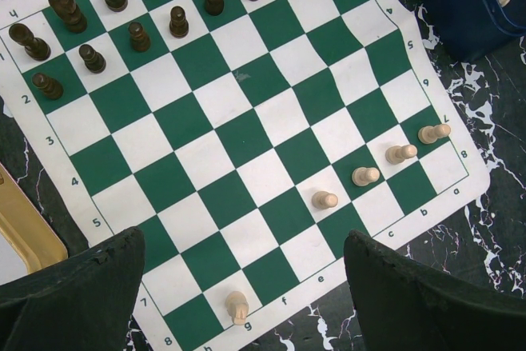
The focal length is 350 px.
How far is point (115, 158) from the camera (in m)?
0.275
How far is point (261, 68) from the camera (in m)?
0.291
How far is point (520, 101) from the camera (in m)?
0.324
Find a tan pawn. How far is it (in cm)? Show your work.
Position in the image: (430, 133)
Edges: (418, 136), (450, 131)
Size in the image = sqrt((450 - 418)^2 + (136 - 131)^2) = 32 px
Physical size: about 2.6 cm
Distance from the camera = focal length * physical size / size in the image = 350 * 2.6 / 32 = 28.4 cm
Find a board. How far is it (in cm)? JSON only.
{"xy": [225, 123], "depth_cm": 28.6}
